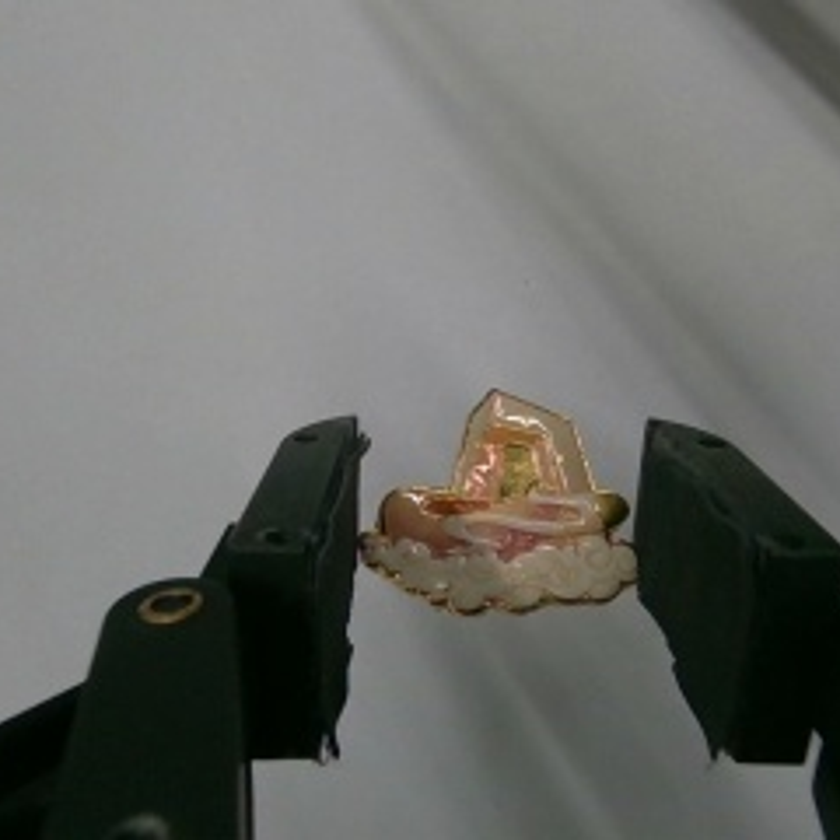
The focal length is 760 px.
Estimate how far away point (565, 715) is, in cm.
14.5
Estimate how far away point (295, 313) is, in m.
0.17
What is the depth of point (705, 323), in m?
0.16
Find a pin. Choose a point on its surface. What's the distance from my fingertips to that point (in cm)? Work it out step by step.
Where the fingertips would meet: pixel (482, 464), depth: about 11.2 cm
Pin: pixel (498, 540), depth: about 9.0 cm
Ahead = object depth - fingertip depth = 9.0 - 11.2 = -2.2 cm
Right of the fingertips: about 0.0 cm
Down from the fingertips: about 0.8 cm
Distance = sqrt(ahead^2 + right^2 + down^2) = sqrt((-2.2)^2 + 0.0^2 + 0.8^2) = 2.3 cm
